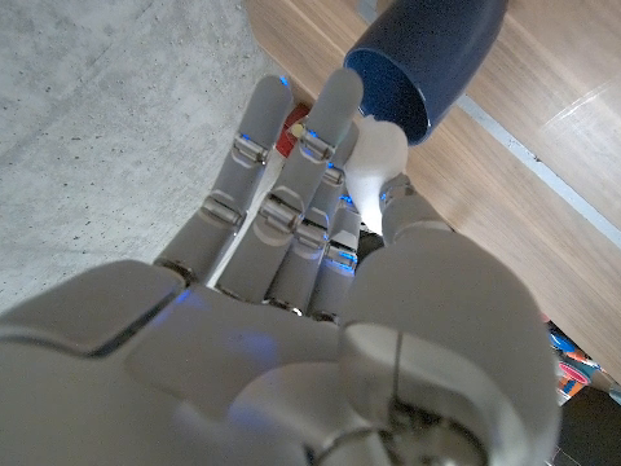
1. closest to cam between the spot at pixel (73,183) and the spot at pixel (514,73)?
spot at pixel (514,73)
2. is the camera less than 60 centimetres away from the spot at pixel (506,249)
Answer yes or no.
Yes.
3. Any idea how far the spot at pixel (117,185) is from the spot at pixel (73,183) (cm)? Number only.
7.9
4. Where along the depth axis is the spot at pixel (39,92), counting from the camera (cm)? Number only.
35.6
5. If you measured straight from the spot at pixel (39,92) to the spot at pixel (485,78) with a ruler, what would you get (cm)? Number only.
48.1
